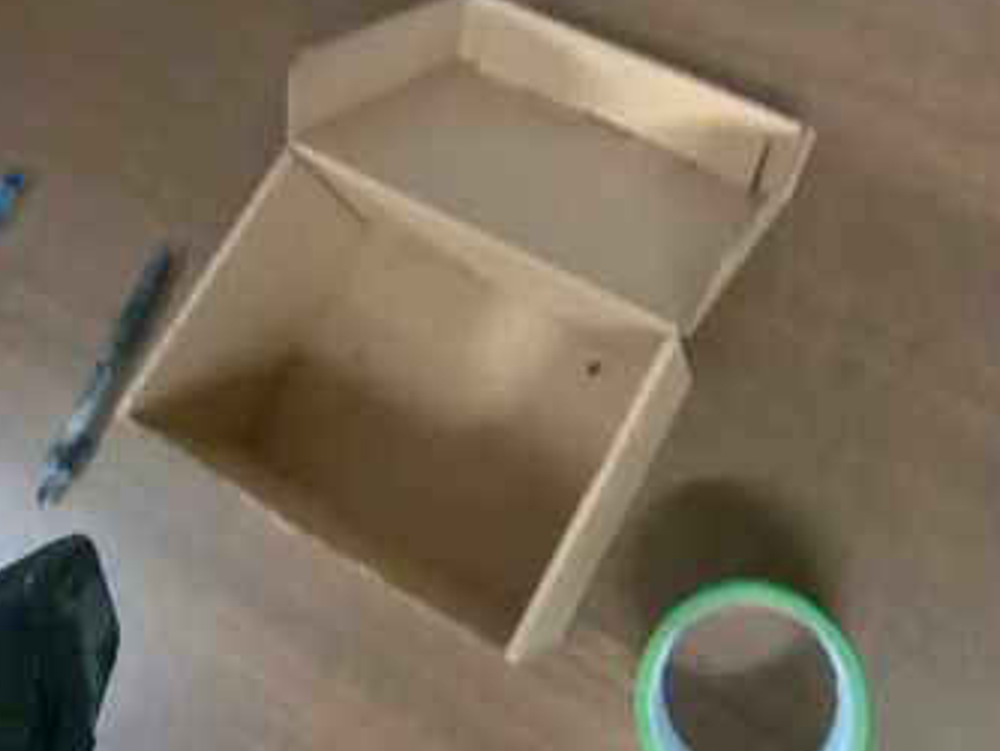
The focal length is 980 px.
Figure out whether the cardboard box at (415, 364) lies left or right of the hand.
left
Report the distance the cardboard box at (415, 364) lies ahead of the fingertips along the gripper's heading. (in inches) Round it.
14
Relative to the TCP, is the tape roll off to the right? True or false?
True.
Approach-axis distance from fingertips to the tape roll, please. (in inches) Round it.
9
In the camera on the hand, the tape roll is how much up or down from the gripper center line? (in inches) Round it.
down 9
